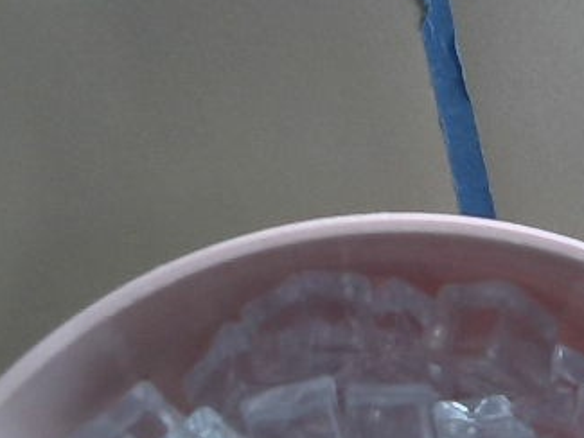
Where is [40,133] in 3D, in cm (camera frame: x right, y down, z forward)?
(-7.6, -2.6, 25.4)

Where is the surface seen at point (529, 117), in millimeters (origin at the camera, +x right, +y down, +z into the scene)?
(71, -30, 243)

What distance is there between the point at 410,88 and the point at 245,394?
0.103 m

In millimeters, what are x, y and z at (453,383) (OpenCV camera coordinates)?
(39, 39, 199)

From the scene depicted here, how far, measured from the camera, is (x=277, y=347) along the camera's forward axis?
7.87 inches

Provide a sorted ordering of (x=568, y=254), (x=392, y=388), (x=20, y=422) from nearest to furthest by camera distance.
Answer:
(x=568, y=254), (x=20, y=422), (x=392, y=388)

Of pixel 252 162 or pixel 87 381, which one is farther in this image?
pixel 252 162

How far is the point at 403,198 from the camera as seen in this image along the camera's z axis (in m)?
0.246

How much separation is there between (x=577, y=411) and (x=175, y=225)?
12.4 centimetres

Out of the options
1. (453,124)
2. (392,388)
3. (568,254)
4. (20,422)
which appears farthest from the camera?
(453,124)

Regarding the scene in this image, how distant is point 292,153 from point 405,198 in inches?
1.43

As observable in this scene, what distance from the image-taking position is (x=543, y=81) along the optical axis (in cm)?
24.3

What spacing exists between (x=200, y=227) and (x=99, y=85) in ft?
0.173

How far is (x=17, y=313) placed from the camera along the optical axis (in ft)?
0.837

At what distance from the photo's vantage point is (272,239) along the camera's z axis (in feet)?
0.489

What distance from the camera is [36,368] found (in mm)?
153

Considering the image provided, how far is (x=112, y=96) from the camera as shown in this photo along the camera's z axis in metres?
0.252

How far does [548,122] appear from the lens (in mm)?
243

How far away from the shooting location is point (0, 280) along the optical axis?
25.5cm

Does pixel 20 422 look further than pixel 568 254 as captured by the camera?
Yes

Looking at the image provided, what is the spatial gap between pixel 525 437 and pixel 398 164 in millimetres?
87

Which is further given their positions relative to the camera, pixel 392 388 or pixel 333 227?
pixel 392 388
